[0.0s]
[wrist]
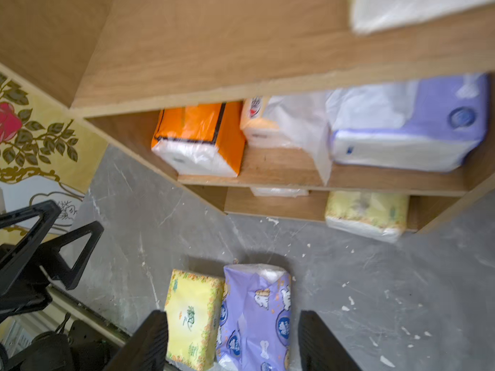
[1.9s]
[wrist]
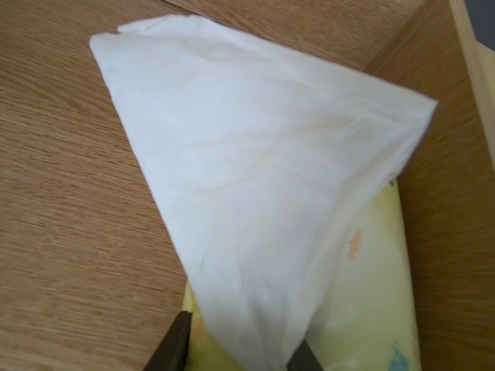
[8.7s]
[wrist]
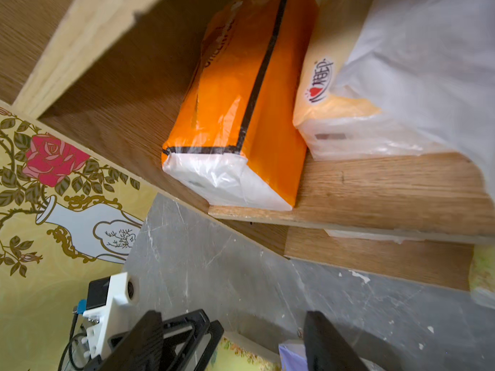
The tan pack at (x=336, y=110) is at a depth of 0.133 meters.
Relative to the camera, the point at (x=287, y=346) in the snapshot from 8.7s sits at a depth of 0.259 meters.
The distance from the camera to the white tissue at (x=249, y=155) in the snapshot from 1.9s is 0.089 meters.
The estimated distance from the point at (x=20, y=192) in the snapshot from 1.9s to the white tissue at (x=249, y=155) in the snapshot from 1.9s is 0.117 meters.
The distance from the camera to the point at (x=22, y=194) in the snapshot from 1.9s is 0.112 meters.
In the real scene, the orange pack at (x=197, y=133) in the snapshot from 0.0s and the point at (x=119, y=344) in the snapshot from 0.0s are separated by 0.432 meters, point to point.
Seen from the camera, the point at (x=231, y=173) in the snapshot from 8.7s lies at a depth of 0.137 meters.
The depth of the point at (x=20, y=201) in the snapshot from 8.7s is 0.473 meters.
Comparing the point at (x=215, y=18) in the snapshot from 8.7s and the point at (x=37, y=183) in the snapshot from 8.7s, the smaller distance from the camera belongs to the point at (x=215, y=18) in the snapshot from 8.7s.
